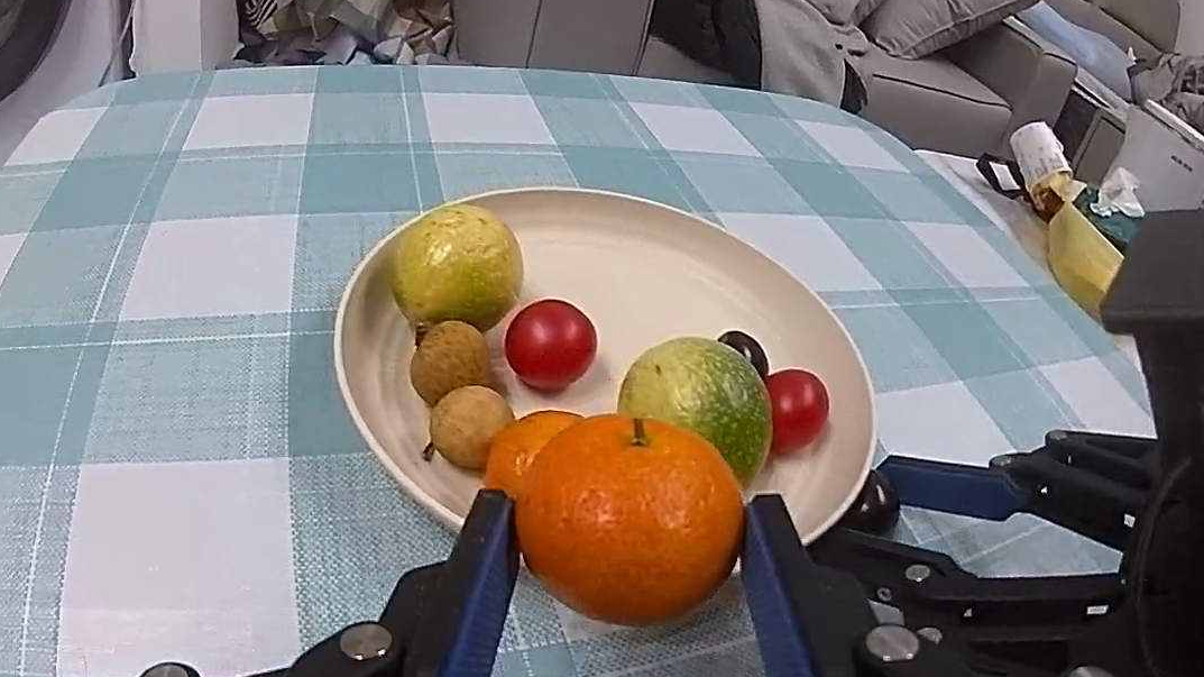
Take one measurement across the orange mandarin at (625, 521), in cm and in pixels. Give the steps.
Actual span ≈ 3.5 cm
Opposite edges: (603, 621), (648, 420)
Apparent span = √((648 − 603)² + (621 − 420)²) = 206 px
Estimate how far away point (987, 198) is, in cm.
80.4
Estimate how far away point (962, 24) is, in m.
1.35
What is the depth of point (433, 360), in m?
0.21
